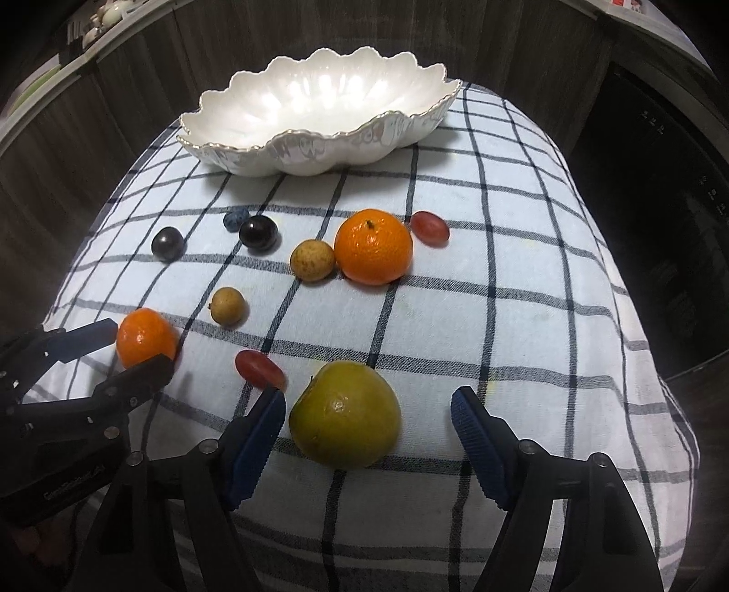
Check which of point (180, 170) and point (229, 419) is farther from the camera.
point (180, 170)
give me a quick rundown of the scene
A table with a white and dark checked cloth has loose fruit of various colours spread over it, with a white scalloped dish at the back. Black gripper parts reach in from the bottom and left edges. Dark wood-look panels surround the table.
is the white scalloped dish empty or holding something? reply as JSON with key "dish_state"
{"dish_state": "empty"}
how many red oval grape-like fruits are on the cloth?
There are two red oval fruits on the cloth.
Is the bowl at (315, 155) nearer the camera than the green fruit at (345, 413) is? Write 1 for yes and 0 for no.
0
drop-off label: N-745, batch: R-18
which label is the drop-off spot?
N-745
